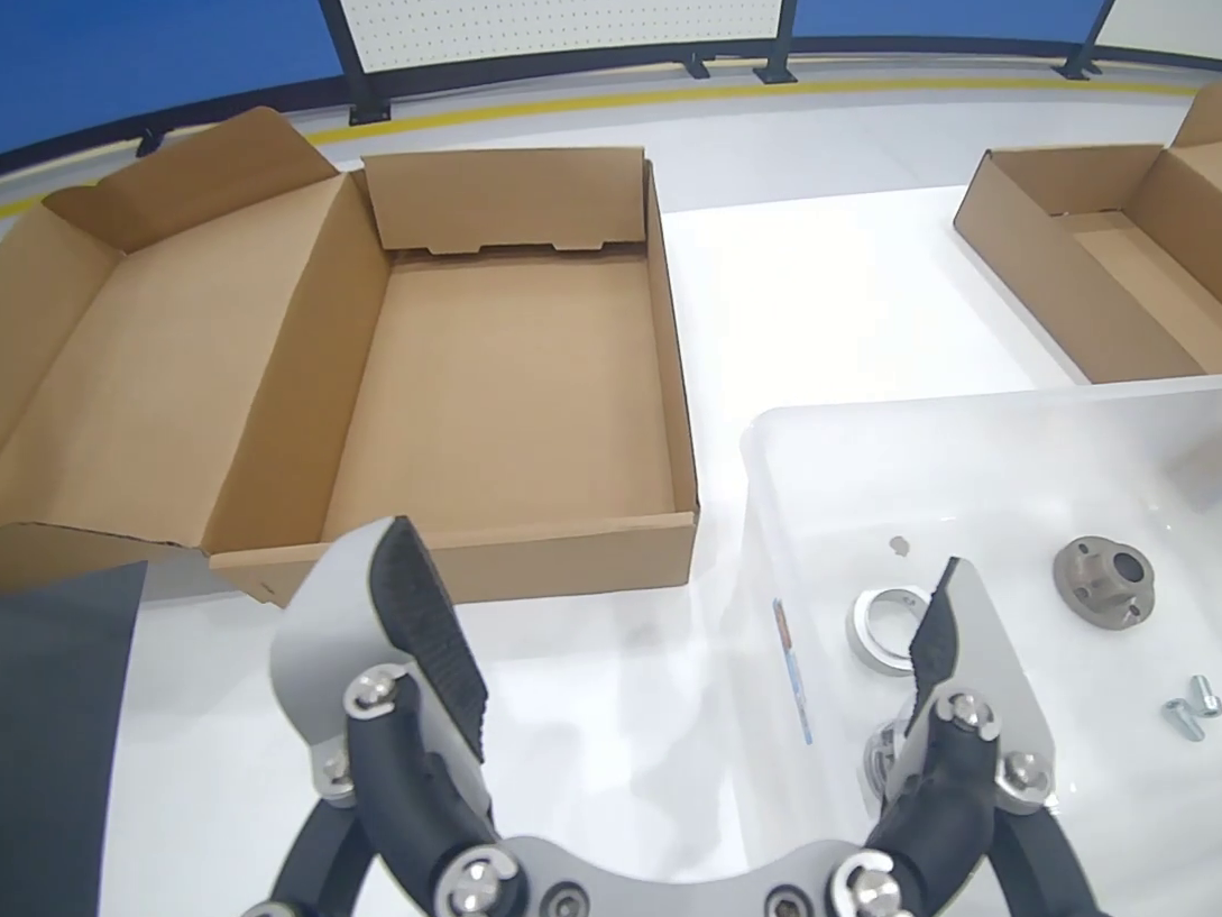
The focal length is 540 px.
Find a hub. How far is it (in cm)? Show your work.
Pixel: (1095, 578)
Opposite edges: (1092, 625), (1115, 542)
Size in the image = √((1115 − 1092)² + (625 − 542)²) = 86 px
Physical size ≈ 4.6 cm
Depth = focal length × physical size / size in the image = 540 × 4.6 / 86 = 28.9 cm
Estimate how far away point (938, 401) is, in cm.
23.8
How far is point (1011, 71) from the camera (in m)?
1.702
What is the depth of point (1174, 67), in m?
1.842
